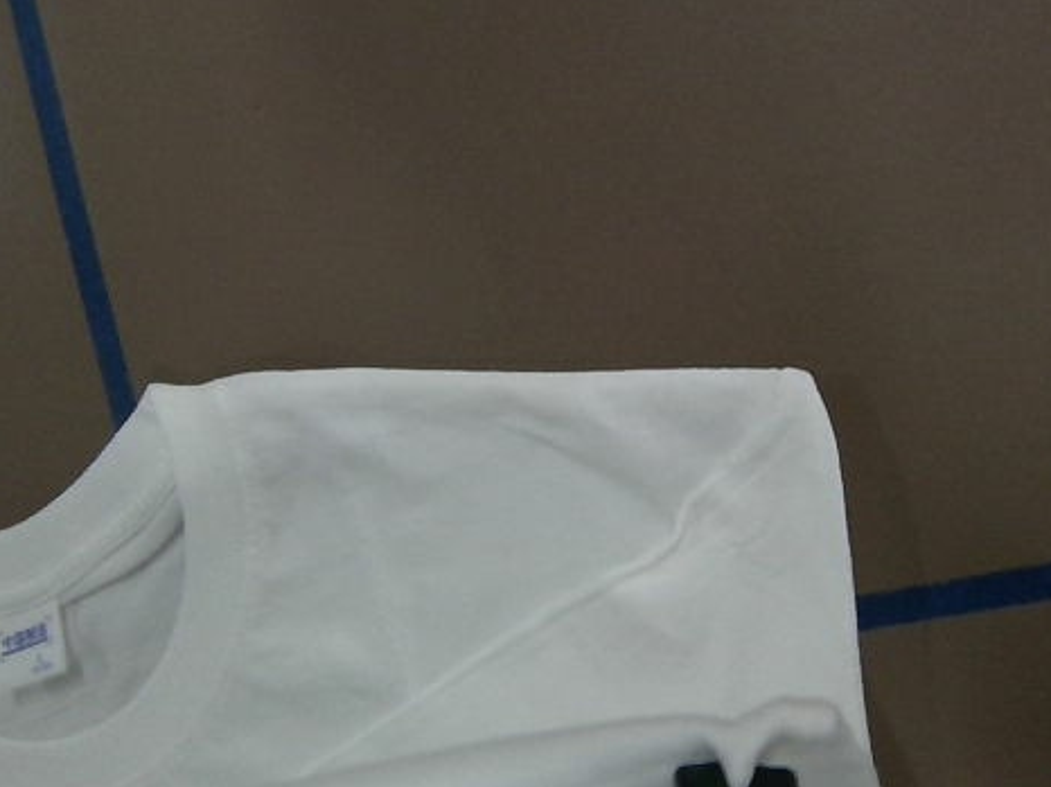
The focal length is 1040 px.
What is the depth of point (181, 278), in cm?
33.1
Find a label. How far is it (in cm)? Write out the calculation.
Position in the image: (23, 641)
Edges: (16, 615), (36, 682)
Apparent span = √((36 − 16)² + (682 − 615)²) = 70 px
Physical span ≈ 2.3 cm
Distance from the camera = focal length × physical span / apparent span = 1040 × 2.3 / 70 = 34.2 cm
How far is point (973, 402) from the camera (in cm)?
28.0
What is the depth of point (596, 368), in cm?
30.3
